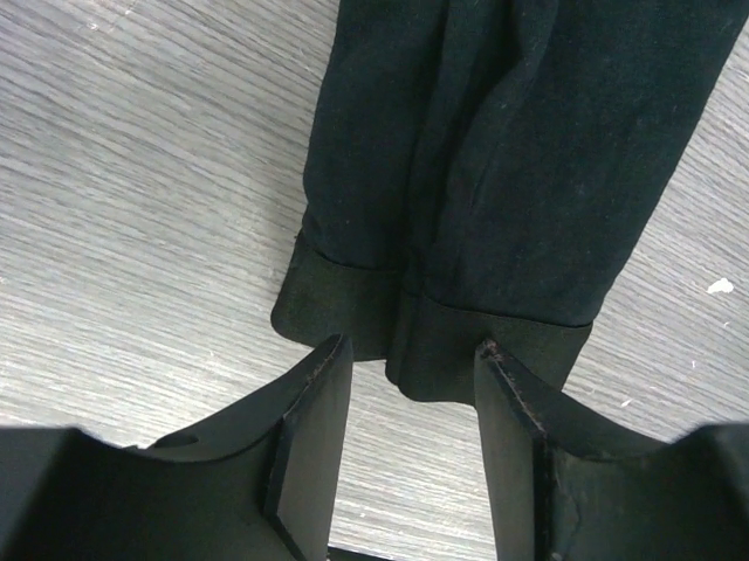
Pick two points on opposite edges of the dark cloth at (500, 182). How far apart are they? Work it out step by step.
True size ≈ 9.4 cm
Opposite edges: (311, 141), (649, 214)
Apparent size = √((649 - 311)² + (214 - 141)²) = 346 px
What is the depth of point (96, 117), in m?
0.14
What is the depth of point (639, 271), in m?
0.19
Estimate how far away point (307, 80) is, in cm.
14.2
